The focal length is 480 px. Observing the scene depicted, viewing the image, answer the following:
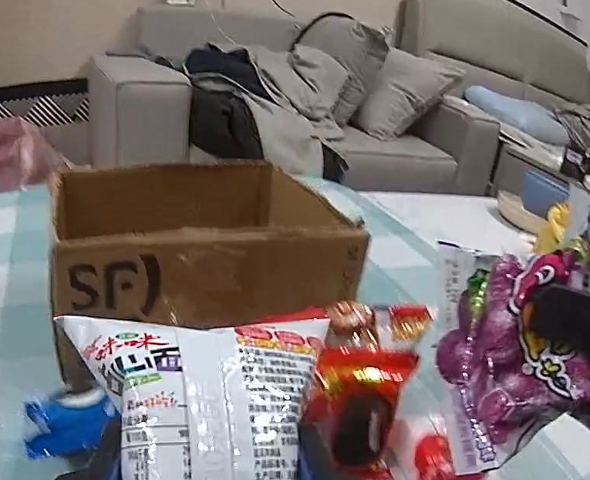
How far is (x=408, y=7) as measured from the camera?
2.610m

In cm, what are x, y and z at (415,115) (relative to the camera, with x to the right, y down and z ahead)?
(58.4, -60.2, 217.7)

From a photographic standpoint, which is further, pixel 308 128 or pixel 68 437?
pixel 308 128

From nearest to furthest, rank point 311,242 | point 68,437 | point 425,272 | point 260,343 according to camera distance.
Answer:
point 260,343
point 68,437
point 311,242
point 425,272

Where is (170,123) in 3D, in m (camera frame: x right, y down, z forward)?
(-0.391, -0.388, 1.477)

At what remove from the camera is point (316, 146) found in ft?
5.626

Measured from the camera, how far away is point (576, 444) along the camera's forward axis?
36.5 cm

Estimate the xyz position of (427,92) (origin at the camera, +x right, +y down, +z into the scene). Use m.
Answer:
(0.645, -0.713, 2.140)

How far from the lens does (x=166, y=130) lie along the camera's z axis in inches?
58.41

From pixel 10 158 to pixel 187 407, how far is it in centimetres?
224.0

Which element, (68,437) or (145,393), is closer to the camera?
(145,393)

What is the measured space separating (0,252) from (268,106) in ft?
4.316

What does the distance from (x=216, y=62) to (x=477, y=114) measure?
123.4 centimetres

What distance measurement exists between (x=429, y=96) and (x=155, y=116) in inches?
52.37

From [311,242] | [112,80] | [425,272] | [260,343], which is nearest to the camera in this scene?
[260,343]

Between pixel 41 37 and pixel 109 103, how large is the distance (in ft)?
2.896

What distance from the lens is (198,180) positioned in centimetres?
50.7

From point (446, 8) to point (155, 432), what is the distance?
10.308 ft

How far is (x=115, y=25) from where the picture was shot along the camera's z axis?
2.012 metres

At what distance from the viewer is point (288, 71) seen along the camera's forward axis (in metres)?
1.945

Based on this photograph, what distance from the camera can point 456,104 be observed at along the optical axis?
2.200 metres

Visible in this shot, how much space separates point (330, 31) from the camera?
2.033 metres
